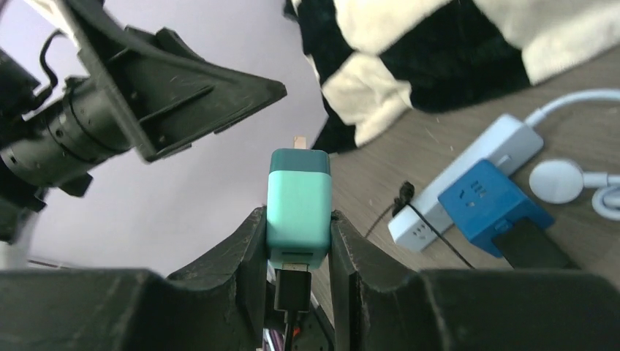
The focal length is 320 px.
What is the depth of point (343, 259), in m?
0.089
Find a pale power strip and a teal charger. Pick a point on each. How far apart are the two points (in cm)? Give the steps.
Pale power strip: at (509, 142), depth ~ 29.0 cm
Teal charger: at (300, 177), depth ~ 13.1 cm
Gap in the image plane ~ 19.3 cm
Depth gap = 29.0 - 13.1 = 15.9 cm
Distance = sqrt(gap in the image plane**2 + depth gap**2) = sqrt(19.3**2 + 15.9**2) = 25.0 cm
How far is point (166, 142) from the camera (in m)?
0.197
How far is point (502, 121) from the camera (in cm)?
29.9
